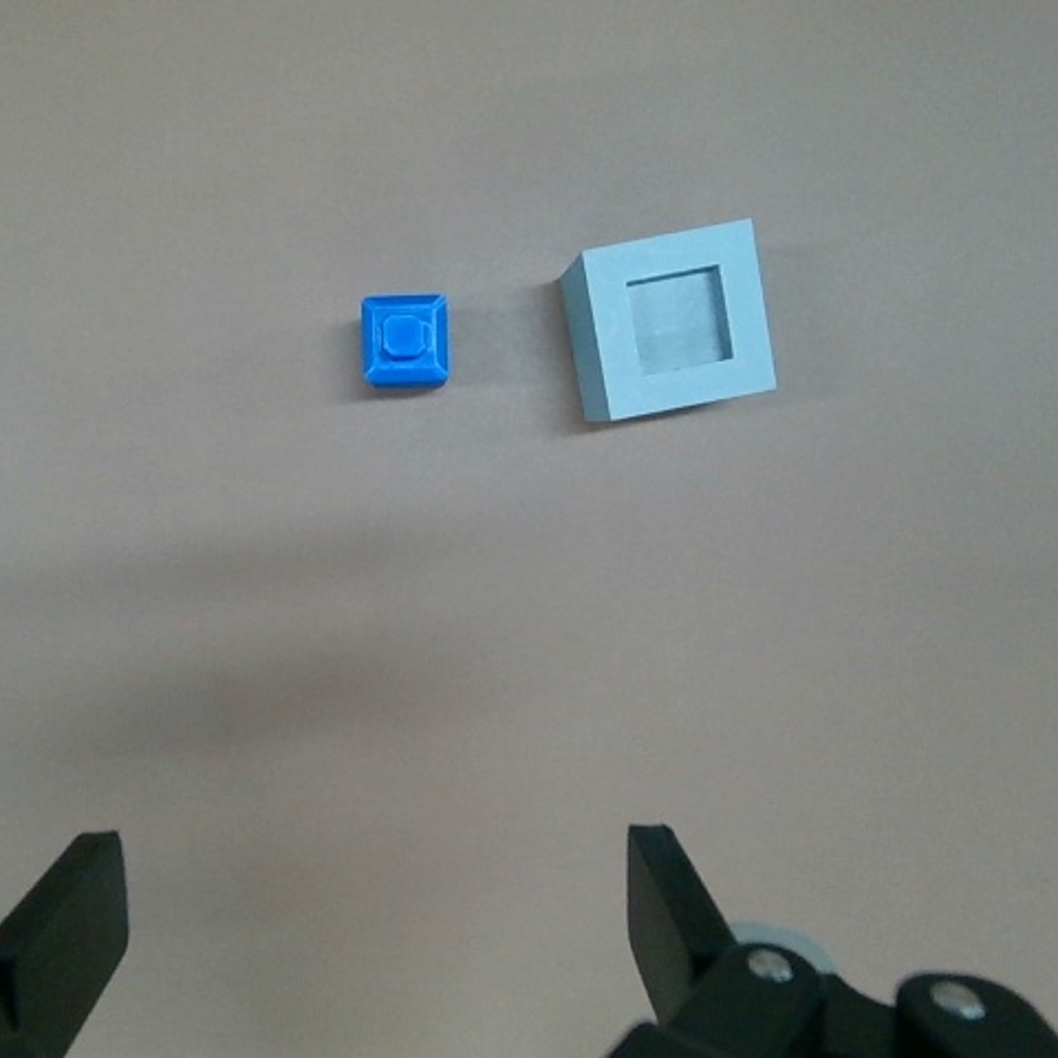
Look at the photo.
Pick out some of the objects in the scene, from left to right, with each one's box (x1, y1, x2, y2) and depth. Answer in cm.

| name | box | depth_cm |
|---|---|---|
| small blue block | [361, 293, 450, 388] | 45.4 |
| small blue block | [560, 220, 776, 421] | 45.2 |

